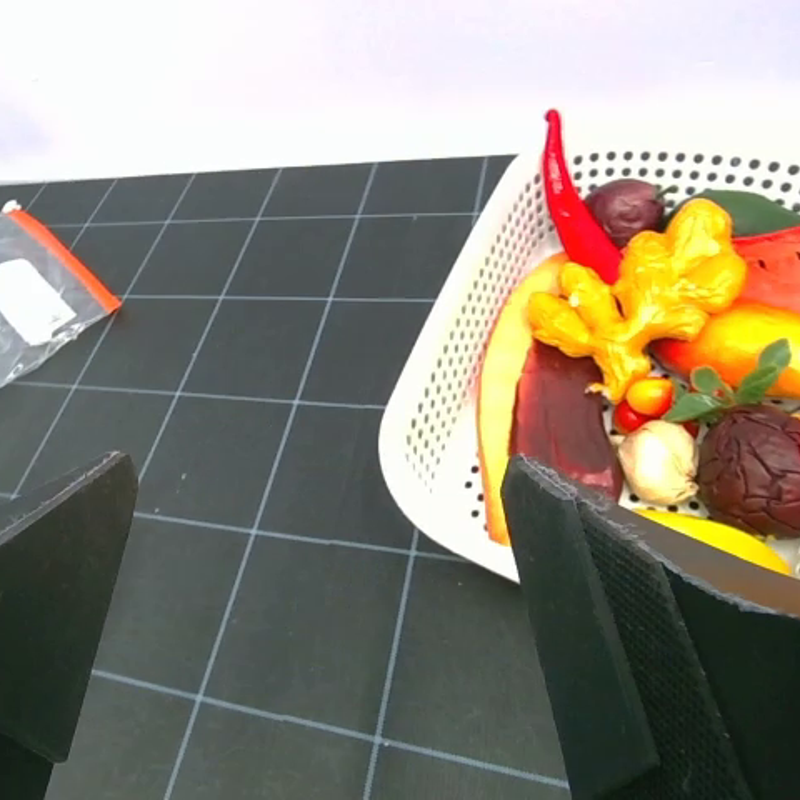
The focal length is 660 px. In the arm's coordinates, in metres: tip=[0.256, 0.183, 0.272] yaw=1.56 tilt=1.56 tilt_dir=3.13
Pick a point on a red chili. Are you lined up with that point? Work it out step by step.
Red chili: at (585, 242)
Where the gripper would land if lowered vertically: (449, 731)
Error right in the picture ≈ 0.132 m
Error up in the picture ≈ 0.282 m
Picture right, in the arm's axes = (cos(yaw), sin(yaw)) = (cos(1.56), sin(1.56)) = (0.011, 1.000)
Picture up, in the arm's axes = (-sin(yaw), cos(yaw)) = (-1.000, 0.011)
Move = error right * picture right + error up * picture up = 0.132 * (0.011, 1.000) + 0.282 * (-1.000, 0.011) = (-0.281, 0.135) m
New position = tip + move = (0.256, 0.183) + (-0.281, 0.135) = (-0.025, 0.318) m
Distance to move = sqrt((-0.281)^2 + 0.135^2) = 0.312 m
Lined up (within 0.02 m)? 0.312 >= 0.02, so no
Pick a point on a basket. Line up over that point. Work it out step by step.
Basket: at (430, 467)
Where the gripper would land if lowered vertically: (449, 731)
Error right in the picture ≈ 0.007 m, ignoring height (the point only appears left of the landing spot because of the viewpoint)
Error up in the picture ≈ 0.143 m
Picture right, in the arm's axes = (cos(yaw), sin(yaw)) = (cos(1.56), sin(1.56)) = (0.011, 1.000)
Picture up, in the arm's axes = (-sin(yaw), cos(yaw)) = (-1.000, 0.011)
Move = error right * picture right + error up * picture up = 0.007 * (0.011, 1.000) + 0.143 * (-1.000, 0.011) = (-0.143, 0.009) m
New position = tip + move = (0.256, 0.183) + (-0.143, 0.009) = (0.113, 0.192) m
Distance to move = sqrt((-0.143)^2 + 0.009^2) = 0.143 m
Lined up before the move (within 0.02 m)? 0.143 >= 0.02, so no
